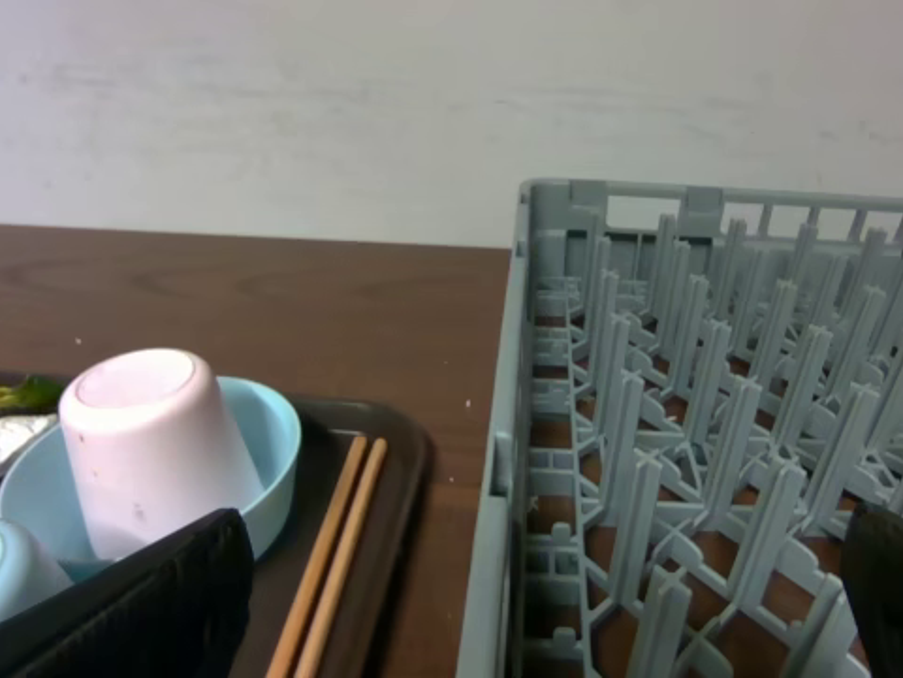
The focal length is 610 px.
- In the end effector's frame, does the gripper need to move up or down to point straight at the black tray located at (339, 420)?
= down
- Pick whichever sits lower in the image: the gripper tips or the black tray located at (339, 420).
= The gripper tips
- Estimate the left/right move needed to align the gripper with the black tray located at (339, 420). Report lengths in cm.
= left 11.8
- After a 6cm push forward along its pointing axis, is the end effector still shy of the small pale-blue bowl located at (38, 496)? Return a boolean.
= True
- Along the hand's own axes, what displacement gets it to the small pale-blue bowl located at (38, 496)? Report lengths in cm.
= left 22.0; down 10.4; forward 14.1
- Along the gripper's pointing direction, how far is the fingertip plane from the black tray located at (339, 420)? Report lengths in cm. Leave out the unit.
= 24.1
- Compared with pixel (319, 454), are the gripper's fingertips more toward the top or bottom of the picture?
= Bottom
